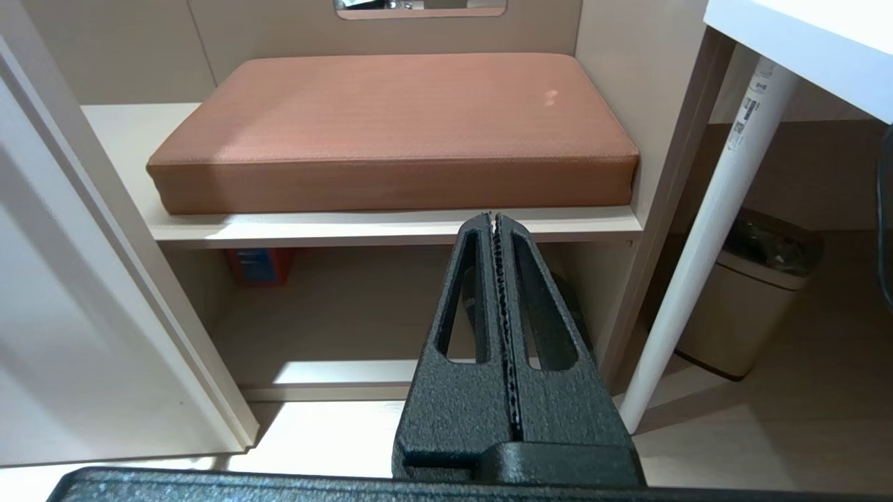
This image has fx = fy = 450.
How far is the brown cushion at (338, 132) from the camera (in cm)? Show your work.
Physical size ≈ 67.2 cm
Endpoints: (169, 136), (621, 127)
Apparent size = sqrt((621 - 169)^2 + (136 - 127)^2) = 452 px
Depth = focal length * physical size / apparent size = 450 * 67.2 / 452 = 66.9 cm
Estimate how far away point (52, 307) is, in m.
0.56
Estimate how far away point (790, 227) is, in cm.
76.9
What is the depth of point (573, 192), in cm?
64.0
